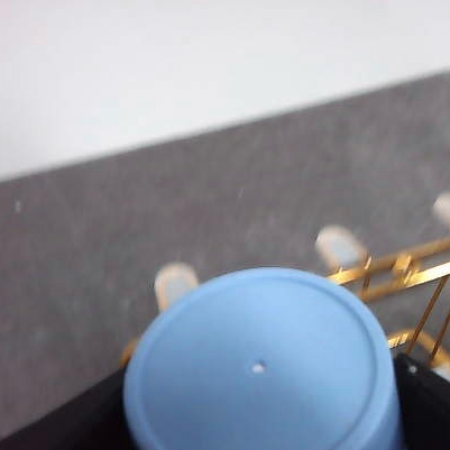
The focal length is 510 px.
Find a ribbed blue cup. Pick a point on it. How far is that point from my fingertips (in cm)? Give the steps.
Where the fingertips would meet: at (270, 372), depth ≈ 13.3 cm
Ribbed blue cup: at (260, 393), depth ≈ 9.7 cm
Forward = object depth − fingertip depth = 9.7 − 13.3 = -3.6 cm
Right of the fingertips ≈ -0.2 cm
Down from the fingertips ≈ -0.3 cm
Total distance = √(forward² + right² + down²) = √((-3.6)² + (-0.2)² + (-0.3)²) = 3.6 cm
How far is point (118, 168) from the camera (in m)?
0.559
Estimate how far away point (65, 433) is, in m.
0.091
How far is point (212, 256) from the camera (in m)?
0.466
